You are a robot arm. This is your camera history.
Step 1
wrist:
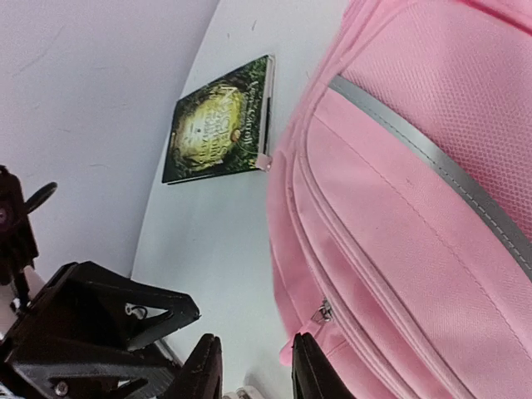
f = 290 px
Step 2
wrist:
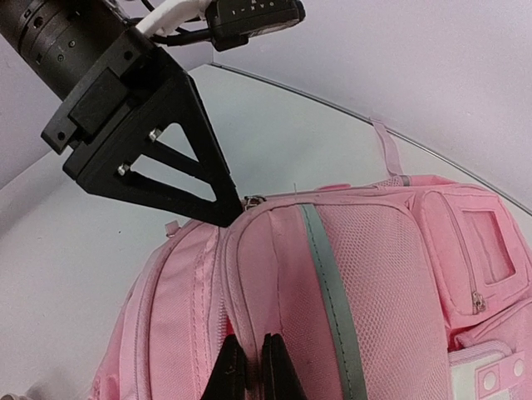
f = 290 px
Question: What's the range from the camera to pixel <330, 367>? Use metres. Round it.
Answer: 0.10

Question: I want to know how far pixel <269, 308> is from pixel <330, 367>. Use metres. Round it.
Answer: 0.04

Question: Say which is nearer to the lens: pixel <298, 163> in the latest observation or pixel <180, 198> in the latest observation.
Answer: pixel <180, 198> in the latest observation

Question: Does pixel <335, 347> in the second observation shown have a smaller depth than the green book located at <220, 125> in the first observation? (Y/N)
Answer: Y

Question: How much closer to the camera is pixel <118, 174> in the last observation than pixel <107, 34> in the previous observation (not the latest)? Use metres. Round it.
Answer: 0.28

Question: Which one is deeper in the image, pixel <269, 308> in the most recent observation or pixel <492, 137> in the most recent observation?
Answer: pixel <492, 137> in the most recent observation

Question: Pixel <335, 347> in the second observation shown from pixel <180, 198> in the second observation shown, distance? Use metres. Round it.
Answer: 0.10

